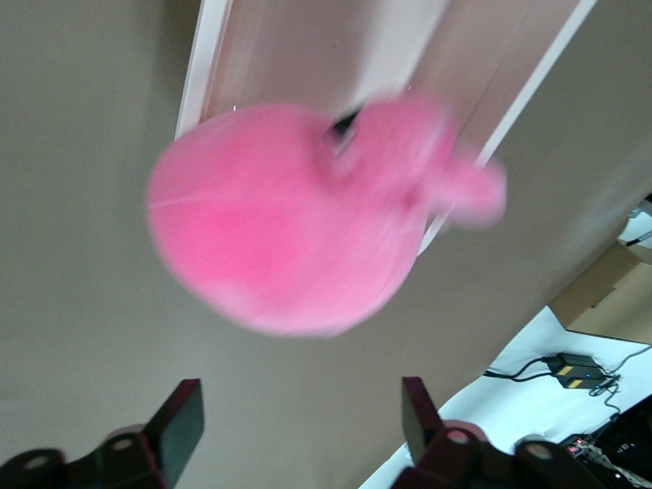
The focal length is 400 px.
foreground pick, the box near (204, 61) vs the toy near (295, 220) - the toy
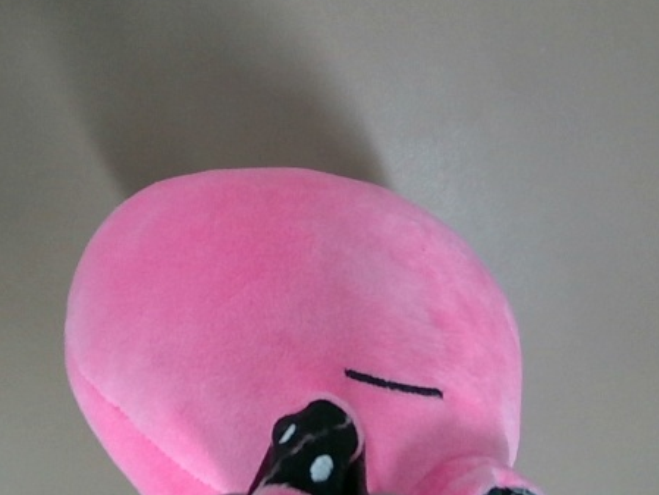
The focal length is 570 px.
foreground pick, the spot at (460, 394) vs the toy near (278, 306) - the spot at (460, 394)
